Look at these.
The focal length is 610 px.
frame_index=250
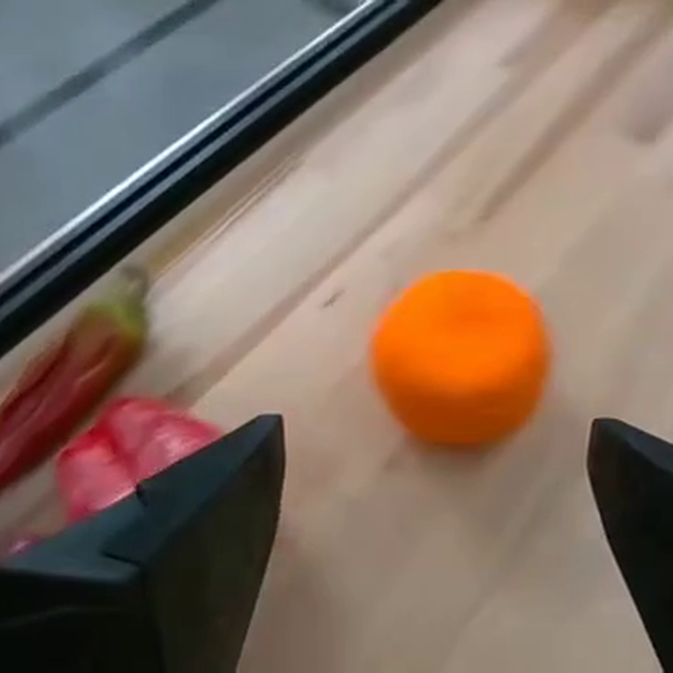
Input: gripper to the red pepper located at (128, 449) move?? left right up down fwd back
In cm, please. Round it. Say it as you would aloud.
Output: left twelve centimetres; down seven centimetres; forward eleven centimetres
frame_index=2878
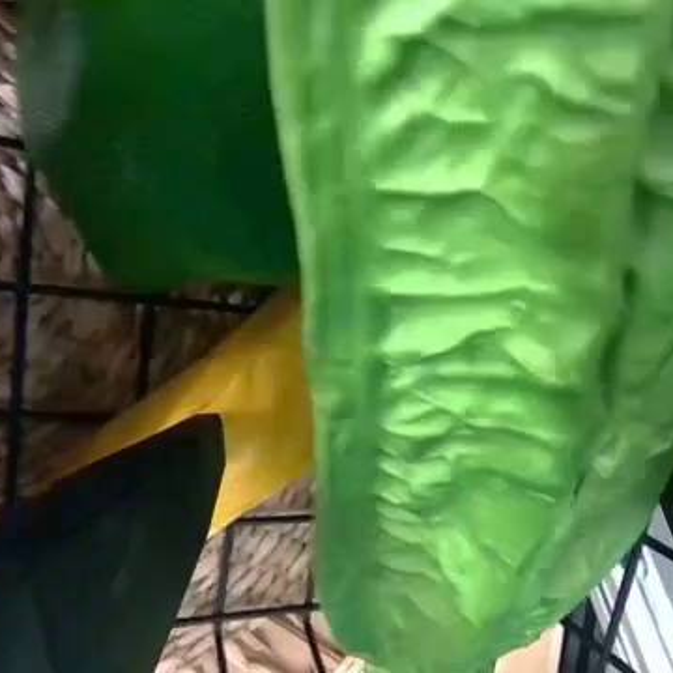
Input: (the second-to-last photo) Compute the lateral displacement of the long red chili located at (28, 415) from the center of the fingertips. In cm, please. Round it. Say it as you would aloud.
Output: left seventeen centimetres
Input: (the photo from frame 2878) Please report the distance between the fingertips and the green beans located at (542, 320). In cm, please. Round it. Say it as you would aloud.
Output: five centimetres
